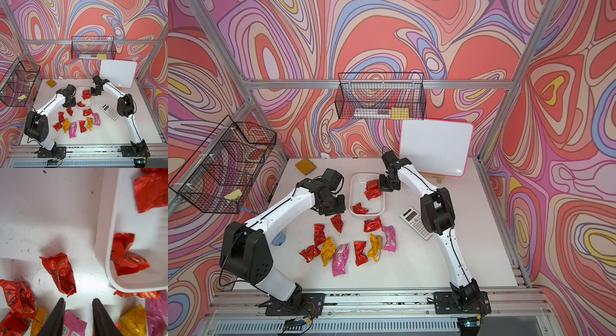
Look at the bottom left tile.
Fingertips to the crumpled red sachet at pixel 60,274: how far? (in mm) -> About 75 millimeters.
